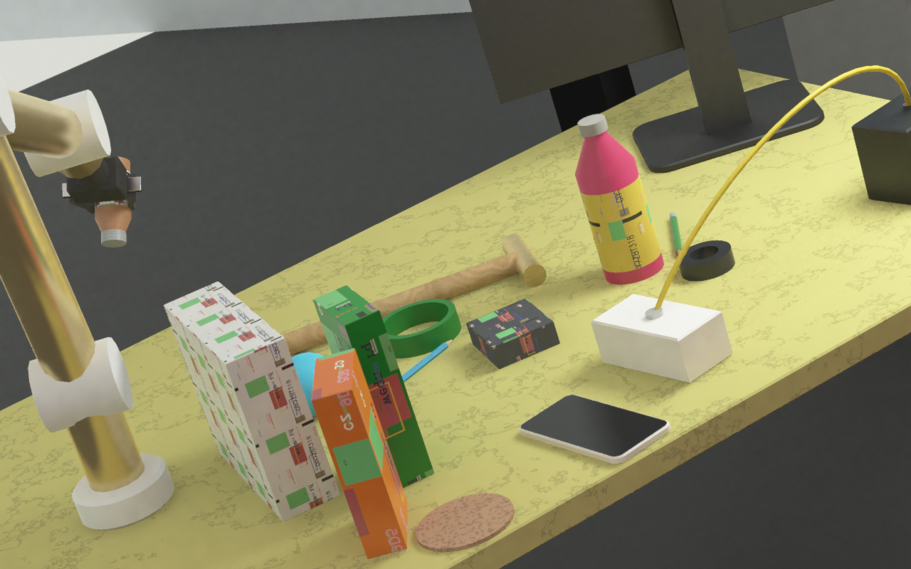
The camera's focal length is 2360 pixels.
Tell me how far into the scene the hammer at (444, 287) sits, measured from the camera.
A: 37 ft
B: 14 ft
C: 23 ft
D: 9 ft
D
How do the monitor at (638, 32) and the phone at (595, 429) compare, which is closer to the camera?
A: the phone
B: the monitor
A
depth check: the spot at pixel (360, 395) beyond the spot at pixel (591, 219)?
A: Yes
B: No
B
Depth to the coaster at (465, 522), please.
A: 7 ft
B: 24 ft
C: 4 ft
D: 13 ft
A
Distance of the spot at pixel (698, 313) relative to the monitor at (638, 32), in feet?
2 ft
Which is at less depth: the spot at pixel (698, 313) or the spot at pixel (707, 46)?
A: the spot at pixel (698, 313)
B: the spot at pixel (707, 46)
A
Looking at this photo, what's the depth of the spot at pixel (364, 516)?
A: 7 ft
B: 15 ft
A
